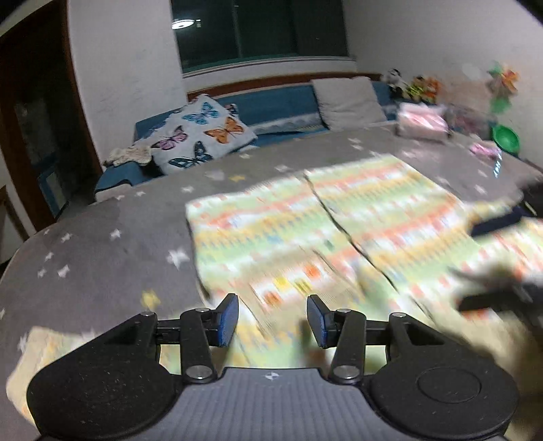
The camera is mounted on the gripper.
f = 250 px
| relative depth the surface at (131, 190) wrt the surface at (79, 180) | -218 centimetres |
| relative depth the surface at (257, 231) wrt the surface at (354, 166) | -10 centimetres |
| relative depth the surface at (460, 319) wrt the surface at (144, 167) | -112 centimetres |
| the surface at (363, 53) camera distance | 221 centimetres |
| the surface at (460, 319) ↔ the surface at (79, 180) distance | 381 centimetres |
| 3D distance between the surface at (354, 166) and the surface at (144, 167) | 127 centimetres |
